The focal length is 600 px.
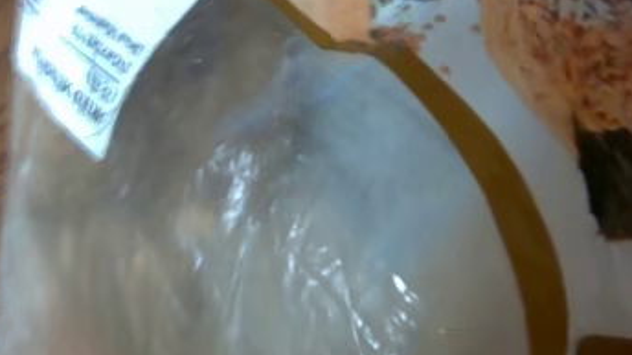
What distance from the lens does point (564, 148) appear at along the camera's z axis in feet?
0.360

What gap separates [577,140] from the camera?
0.356 ft

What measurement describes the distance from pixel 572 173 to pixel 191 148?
0.263ft

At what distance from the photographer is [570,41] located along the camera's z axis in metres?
0.105

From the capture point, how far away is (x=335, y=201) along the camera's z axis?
13.0 cm

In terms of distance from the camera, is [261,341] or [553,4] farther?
[261,341]

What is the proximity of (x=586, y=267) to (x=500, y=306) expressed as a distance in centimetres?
1.6

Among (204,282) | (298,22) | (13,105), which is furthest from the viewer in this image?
(13,105)

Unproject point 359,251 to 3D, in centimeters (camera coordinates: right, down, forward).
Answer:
(0.8, 1.5, 12.9)

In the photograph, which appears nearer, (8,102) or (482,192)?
(482,192)

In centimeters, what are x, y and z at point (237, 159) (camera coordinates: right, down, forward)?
(-1.9, -0.4, 13.9)

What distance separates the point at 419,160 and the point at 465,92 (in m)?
0.015

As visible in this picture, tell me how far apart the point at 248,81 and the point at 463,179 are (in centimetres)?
5.0

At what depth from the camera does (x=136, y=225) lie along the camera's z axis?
152 mm

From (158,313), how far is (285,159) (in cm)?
5.4

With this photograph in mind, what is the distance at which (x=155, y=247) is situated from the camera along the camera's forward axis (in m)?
0.151

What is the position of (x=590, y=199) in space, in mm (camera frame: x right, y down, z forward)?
(45, 4, 110)

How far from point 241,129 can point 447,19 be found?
1.98 inches

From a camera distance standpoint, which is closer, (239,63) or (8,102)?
(239,63)

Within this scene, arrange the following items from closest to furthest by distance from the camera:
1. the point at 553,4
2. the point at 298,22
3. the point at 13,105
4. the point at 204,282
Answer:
the point at 553,4 → the point at 298,22 → the point at 204,282 → the point at 13,105

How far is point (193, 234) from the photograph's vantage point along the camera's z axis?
146 millimetres

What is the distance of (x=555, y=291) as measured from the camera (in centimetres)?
11.5

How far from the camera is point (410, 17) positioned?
116 mm
